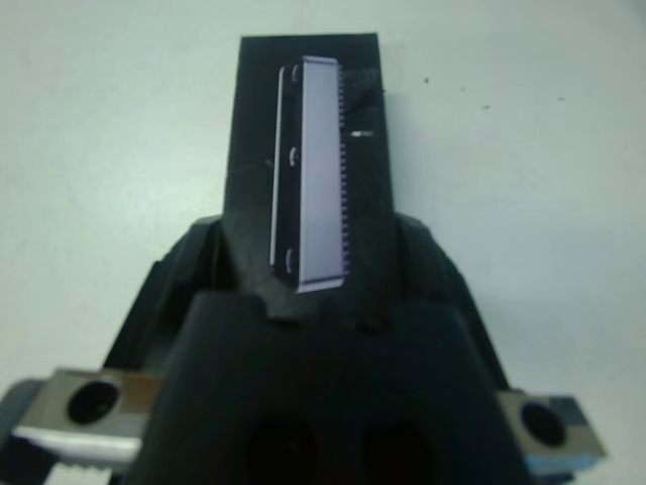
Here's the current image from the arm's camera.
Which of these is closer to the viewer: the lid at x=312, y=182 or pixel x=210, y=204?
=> The lid at x=312, y=182 is nearer the lens.
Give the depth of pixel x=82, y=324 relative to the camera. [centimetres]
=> I'd say 15.0 centimetres.
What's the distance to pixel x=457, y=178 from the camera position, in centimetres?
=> 14.2 centimetres.
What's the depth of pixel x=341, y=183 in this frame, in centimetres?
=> Roughly 9.8 centimetres from the viewpoint.
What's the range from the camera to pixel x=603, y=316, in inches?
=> Pixel x=603, y=316 sits about 5.3 inches away.
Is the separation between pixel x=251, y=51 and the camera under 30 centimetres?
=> yes
